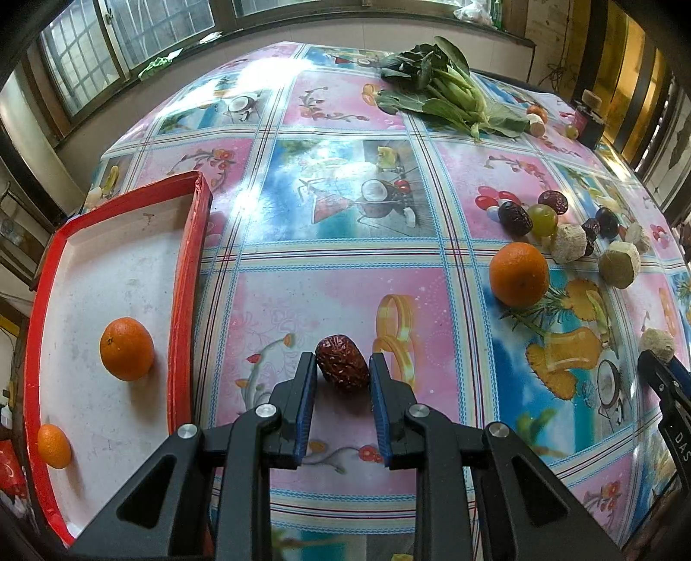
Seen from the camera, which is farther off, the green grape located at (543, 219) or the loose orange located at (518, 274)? The green grape.
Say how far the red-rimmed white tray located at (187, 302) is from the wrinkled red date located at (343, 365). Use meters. 0.083 meters.
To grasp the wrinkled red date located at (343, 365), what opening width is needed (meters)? 0.019 meters.
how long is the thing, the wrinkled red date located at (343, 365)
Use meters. 0.028 meters.
